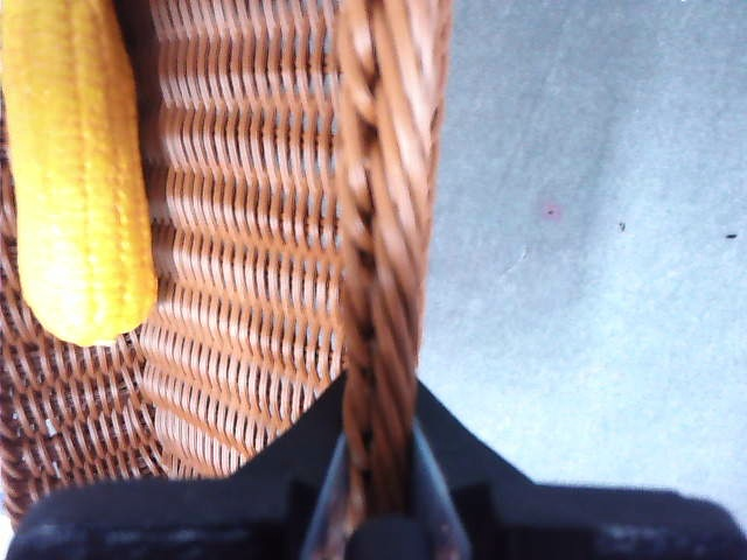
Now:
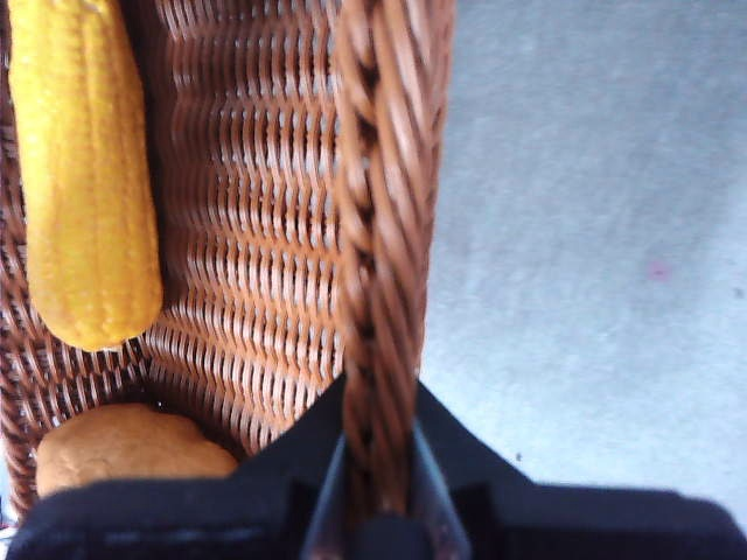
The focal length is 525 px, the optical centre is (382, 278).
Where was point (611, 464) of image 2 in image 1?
[516, 400]
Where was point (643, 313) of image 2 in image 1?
[538, 252]
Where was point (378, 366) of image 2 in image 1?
moved
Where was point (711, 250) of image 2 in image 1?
[595, 187]
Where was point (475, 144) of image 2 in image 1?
hidden
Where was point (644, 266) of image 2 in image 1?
[537, 207]
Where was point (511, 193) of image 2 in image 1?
hidden
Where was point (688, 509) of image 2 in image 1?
on the gripper
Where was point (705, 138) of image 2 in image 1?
[587, 78]
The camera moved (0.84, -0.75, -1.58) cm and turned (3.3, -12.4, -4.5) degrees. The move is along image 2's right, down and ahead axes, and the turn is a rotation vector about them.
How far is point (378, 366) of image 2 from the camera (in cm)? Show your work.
In image 1: it moved, so can't triangulate
Depth by eye ≈ 9.5 cm
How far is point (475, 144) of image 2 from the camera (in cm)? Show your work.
In image 1: hidden, so can't triangulate
Depth by eye ≈ 30.8 cm
